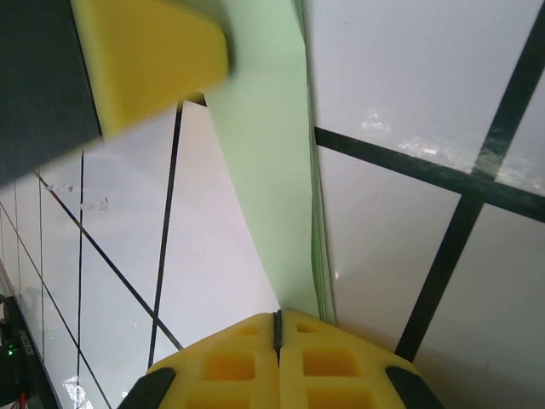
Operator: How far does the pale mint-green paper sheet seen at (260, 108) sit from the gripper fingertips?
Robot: Roughly 2.4 inches.
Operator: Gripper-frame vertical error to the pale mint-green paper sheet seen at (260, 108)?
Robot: Up: 2.2 inches.
